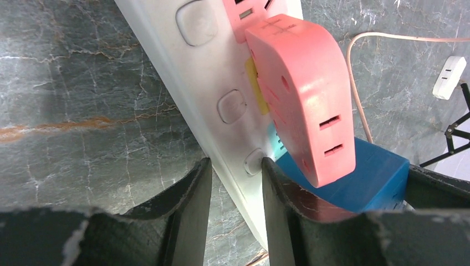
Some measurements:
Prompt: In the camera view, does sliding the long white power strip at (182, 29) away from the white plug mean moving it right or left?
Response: Left.

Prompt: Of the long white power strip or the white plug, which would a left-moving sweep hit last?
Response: The long white power strip.

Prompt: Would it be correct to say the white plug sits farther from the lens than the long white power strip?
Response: Yes.

